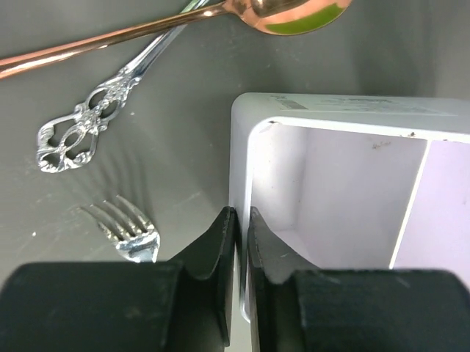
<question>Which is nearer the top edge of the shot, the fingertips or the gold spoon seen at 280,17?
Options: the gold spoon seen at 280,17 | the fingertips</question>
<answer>the gold spoon seen at 280,17</answer>
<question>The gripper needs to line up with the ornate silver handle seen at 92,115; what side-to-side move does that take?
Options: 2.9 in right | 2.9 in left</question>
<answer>2.9 in left</answer>
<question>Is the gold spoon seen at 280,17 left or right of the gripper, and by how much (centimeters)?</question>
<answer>1.8 cm right</answer>
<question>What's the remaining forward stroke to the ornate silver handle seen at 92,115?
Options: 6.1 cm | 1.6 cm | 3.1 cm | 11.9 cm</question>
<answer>3.1 cm</answer>
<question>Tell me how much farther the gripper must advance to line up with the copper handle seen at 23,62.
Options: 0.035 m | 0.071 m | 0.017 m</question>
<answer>0.035 m</answer>
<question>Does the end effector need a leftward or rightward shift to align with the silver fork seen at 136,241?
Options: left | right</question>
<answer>left</answer>
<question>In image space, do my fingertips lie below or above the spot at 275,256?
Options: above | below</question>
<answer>above</answer>
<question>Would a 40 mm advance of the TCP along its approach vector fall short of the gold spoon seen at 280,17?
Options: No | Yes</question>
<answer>Yes</answer>
